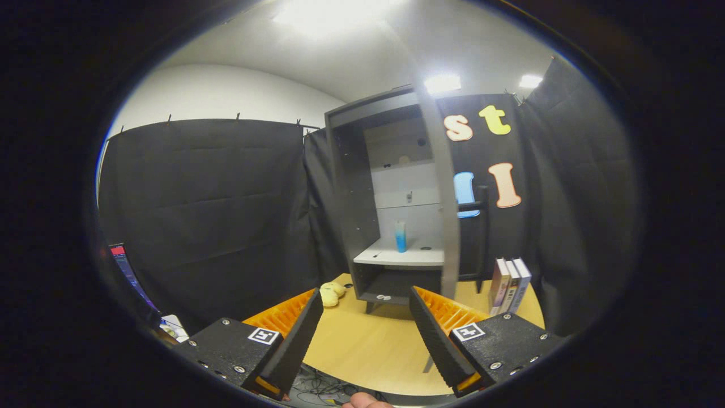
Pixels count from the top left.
(1) For my depth test, please say which of the surface at (344,287) and the surface at (252,174) is the farther object.
Solution: surface at (252,174)
(2) depth from camera for the surface at (386,295)
Measure in centimeters.
Solution: 66.5
(3) Depth estimate for the surface at (252,174), please. Measure in centimeters.
Solution: 107.6
(4) the surface at (461,171) further than 200 cm from cam
Yes or no?
Solution: no
(5) Measured from the camera, is the surface at (300,111) farther than the surface at (246,224)? Yes or no?
Solution: yes
(6) How long would a straight line from the surface at (252,174) to the surface at (246,224) be, in centimeters?
Solution: 39.5
(7) Measure the straight-line distance from the surface at (344,287) to the surface at (461,171). Measure in centimeters.
Solution: 101.9
